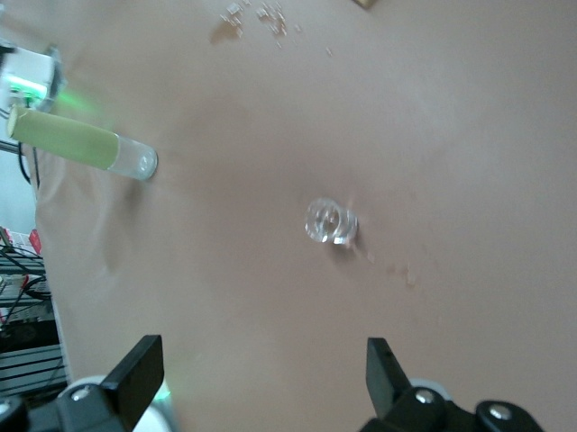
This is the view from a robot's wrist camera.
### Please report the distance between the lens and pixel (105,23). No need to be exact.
Approximately 0.90 m

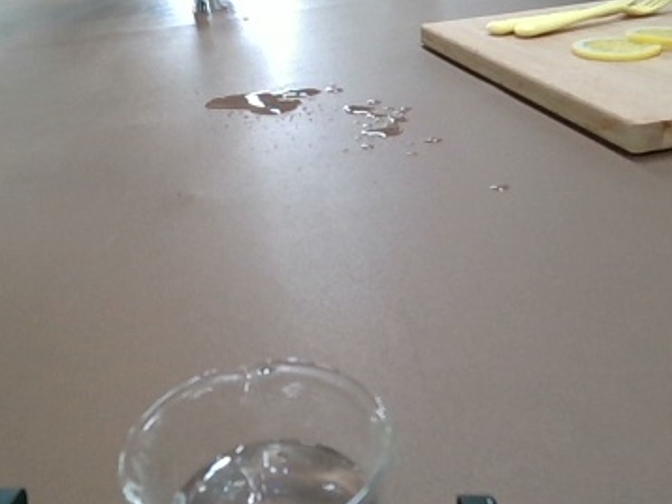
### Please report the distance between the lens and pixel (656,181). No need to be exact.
Approximately 0.36 m

